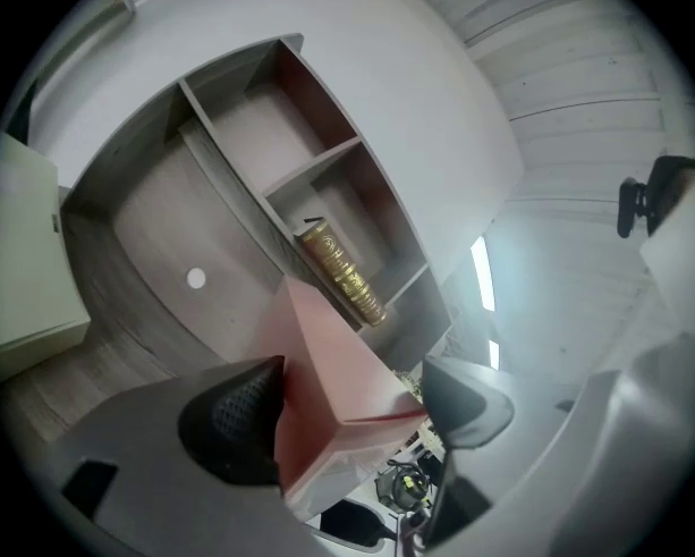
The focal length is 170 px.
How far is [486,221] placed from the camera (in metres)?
0.697

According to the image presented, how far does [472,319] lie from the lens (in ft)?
10.096

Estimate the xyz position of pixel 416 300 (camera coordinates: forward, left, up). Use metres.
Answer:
(0.549, -0.233, -0.073)

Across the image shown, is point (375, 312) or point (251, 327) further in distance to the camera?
point (251, 327)

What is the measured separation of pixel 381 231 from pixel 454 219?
1.214 feet

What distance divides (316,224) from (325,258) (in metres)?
0.049

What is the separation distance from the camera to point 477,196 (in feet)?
2.076

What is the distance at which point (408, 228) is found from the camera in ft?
1.150

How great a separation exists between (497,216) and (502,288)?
3.970 ft

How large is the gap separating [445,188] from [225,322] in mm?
813

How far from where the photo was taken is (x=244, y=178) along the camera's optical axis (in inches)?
8.47

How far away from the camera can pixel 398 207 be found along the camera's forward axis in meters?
0.328

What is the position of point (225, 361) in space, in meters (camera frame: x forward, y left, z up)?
(0.371, 0.321, -0.216)

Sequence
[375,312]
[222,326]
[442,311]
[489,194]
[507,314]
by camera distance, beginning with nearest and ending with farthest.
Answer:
[375,312] → [222,326] → [442,311] → [489,194] → [507,314]

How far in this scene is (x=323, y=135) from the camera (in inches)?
12.81

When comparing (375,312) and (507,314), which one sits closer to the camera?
(375,312)

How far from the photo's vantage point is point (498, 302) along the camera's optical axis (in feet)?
7.316

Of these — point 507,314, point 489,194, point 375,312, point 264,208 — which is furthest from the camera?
point 507,314

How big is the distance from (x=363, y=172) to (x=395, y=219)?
0.408 ft

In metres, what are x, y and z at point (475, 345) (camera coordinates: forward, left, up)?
(3.592, -3.276, -1.736)

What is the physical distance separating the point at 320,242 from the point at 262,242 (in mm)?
192

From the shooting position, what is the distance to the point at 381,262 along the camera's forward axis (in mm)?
487

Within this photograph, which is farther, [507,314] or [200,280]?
[507,314]
